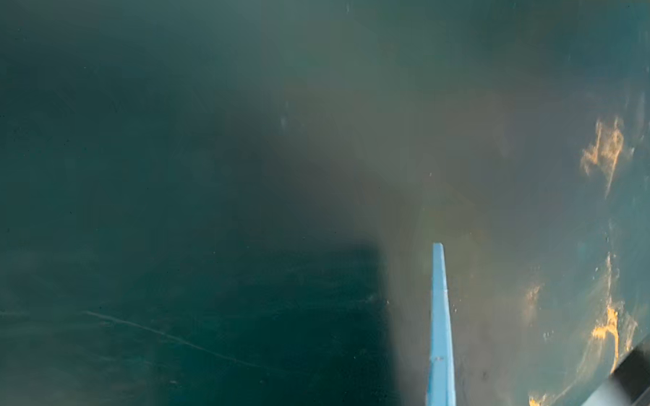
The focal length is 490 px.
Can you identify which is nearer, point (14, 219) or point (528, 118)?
point (14, 219)

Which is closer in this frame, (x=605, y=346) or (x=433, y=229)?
(x=433, y=229)

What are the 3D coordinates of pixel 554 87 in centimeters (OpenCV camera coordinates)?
(16.5, -7.8, 32.2)

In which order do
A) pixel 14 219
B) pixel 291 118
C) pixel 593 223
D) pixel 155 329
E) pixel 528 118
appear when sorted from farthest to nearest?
pixel 593 223 > pixel 528 118 > pixel 291 118 > pixel 155 329 > pixel 14 219

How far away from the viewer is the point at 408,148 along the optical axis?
253 millimetres

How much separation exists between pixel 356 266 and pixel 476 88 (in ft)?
0.412

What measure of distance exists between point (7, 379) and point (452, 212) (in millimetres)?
197

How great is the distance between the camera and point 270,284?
8.47 inches

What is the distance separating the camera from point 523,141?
0.304 meters

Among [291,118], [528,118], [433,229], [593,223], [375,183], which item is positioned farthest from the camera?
[593,223]

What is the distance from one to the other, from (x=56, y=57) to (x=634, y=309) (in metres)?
0.453

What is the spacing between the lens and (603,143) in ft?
1.192

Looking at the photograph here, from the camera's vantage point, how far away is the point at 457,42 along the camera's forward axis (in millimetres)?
269

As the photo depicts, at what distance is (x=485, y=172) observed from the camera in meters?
0.285

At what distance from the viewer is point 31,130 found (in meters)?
0.175

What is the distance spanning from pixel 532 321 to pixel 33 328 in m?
0.272

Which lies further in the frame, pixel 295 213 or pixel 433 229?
pixel 433 229

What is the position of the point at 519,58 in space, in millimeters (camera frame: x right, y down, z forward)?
(129, -90, 301)

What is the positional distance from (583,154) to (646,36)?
0.162 meters

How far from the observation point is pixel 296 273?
0.726 ft

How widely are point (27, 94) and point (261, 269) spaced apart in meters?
0.094

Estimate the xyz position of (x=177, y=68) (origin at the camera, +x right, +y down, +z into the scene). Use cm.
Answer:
(-5.0, -4.6, 19.5)

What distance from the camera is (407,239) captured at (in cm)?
25.3
